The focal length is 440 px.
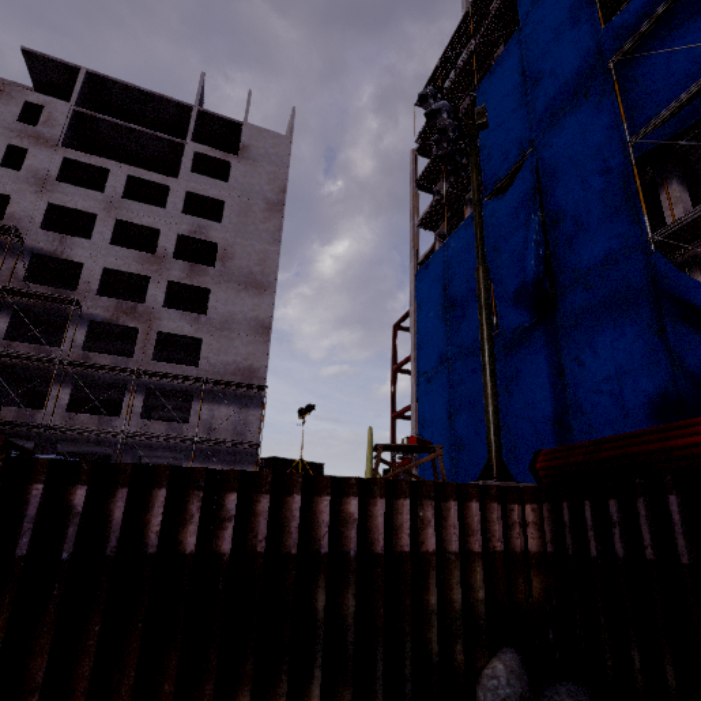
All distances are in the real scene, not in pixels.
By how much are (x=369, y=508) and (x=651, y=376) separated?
1028cm

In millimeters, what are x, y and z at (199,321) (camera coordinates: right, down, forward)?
(-10642, -1936, 32343)

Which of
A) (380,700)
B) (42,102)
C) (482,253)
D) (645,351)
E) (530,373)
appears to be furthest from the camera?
(42,102)

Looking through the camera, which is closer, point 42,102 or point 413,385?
point 413,385

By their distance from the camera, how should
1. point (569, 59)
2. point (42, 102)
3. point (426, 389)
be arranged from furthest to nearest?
point (42, 102)
point (426, 389)
point (569, 59)

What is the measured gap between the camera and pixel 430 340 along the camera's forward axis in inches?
1047

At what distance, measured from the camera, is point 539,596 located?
7.62m

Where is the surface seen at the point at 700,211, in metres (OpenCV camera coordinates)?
(10.28, -4.05, 12.23)

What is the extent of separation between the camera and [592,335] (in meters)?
14.9

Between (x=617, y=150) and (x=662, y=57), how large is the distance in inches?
125

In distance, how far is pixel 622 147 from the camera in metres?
15.1

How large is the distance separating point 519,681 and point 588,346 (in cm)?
1180

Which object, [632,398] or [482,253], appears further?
[632,398]

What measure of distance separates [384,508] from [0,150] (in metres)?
38.0

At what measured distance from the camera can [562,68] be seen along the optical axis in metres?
19.1

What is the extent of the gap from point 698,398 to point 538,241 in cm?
947

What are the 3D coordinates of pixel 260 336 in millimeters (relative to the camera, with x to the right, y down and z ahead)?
(-6570, -917, 33443)

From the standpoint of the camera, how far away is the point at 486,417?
32.6 ft

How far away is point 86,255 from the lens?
31483 mm

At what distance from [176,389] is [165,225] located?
12.7 metres

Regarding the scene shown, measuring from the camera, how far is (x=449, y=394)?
23417mm

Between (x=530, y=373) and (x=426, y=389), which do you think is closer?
(x=530, y=373)

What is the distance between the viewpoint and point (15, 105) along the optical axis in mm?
33701
